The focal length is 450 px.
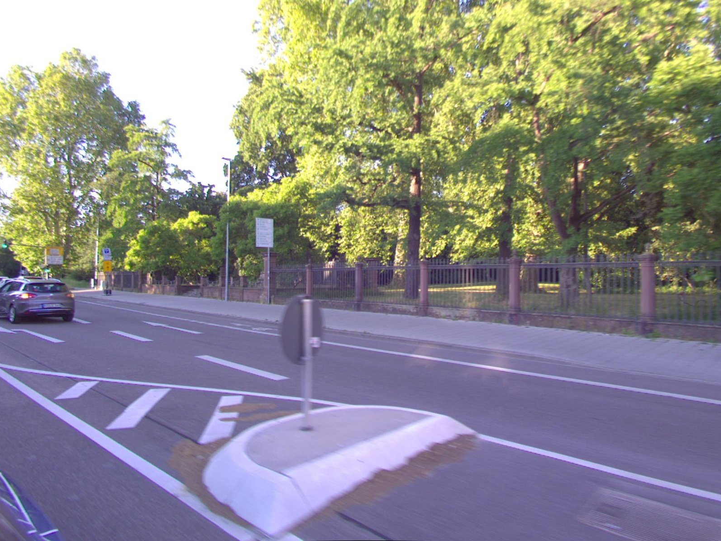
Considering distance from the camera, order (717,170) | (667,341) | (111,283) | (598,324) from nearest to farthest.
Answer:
(717,170) → (667,341) → (598,324) → (111,283)

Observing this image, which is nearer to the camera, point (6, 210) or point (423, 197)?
point (423, 197)

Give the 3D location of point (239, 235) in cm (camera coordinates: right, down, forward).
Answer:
(-812, -232, 3032)

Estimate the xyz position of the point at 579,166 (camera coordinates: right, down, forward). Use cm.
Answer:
(646, -299, 1313)

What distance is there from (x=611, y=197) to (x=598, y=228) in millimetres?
1119

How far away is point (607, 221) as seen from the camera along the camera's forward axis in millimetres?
16162

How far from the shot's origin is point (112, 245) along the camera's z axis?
1815 inches

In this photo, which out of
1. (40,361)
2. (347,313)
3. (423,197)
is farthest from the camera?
(423,197)

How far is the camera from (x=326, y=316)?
17620 millimetres

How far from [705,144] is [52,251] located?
65481 millimetres

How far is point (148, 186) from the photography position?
153 ft

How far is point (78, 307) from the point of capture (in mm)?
14969

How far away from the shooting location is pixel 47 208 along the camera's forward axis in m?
52.5

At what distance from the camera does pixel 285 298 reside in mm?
23661

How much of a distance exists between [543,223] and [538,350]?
24304 mm

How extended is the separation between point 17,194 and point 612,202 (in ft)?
187

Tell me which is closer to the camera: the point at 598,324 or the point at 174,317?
the point at 598,324

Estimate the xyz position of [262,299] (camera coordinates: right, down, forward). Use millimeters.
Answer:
(-5378, 1540, 25015)

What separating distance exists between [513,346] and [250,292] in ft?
62.2

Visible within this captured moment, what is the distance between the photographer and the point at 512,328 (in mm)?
12962

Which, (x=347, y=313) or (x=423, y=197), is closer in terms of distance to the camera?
(x=347, y=313)

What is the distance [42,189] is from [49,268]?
1513 cm

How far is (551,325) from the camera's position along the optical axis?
42.4 feet
